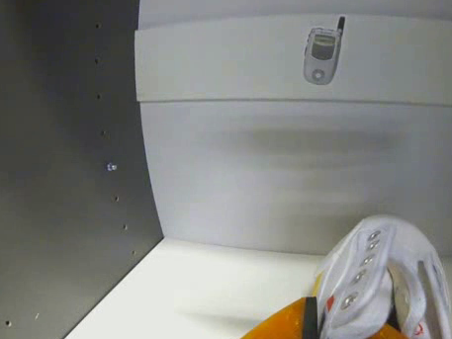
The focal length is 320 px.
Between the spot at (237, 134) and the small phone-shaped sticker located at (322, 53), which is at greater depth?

The spot at (237, 134).

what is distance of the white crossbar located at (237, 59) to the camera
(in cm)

24.6 centimeters.

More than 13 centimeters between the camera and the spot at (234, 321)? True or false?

True.

